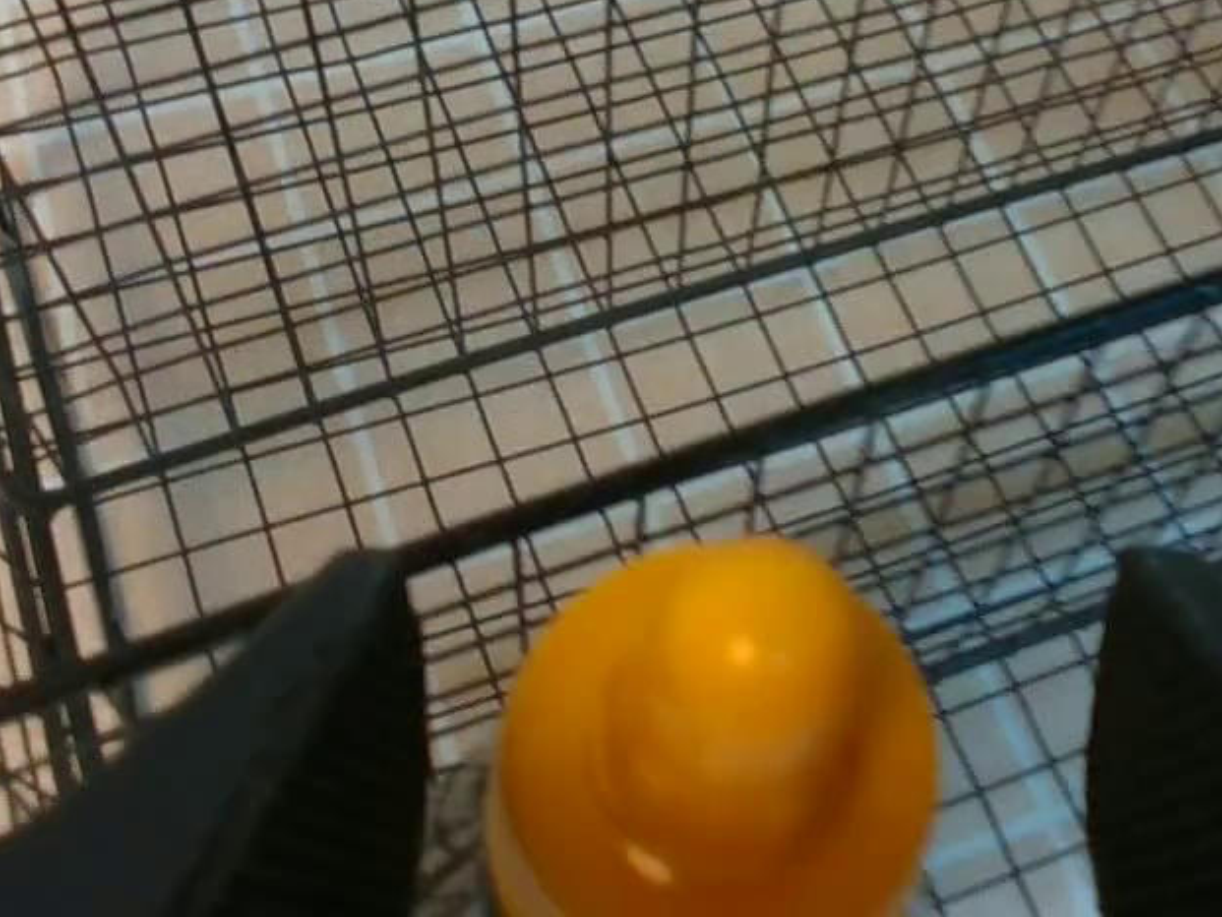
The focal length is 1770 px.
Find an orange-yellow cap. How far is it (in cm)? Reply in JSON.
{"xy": [715, 733], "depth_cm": 10.4}
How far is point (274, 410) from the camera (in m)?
0.342
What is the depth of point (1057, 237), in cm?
37.8
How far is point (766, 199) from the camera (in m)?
0.376
